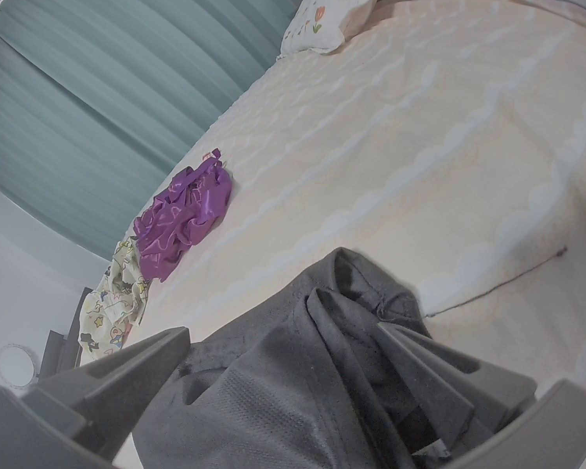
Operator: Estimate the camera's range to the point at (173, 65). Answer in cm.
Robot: about 93.3 cm
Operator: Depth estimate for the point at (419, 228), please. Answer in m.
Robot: about 0.112 m
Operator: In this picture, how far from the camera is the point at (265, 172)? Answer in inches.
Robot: about 10.5 in
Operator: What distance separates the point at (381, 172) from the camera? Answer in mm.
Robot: about 149 mm
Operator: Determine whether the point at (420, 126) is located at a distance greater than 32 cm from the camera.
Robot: no
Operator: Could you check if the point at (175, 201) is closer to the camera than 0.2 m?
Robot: no
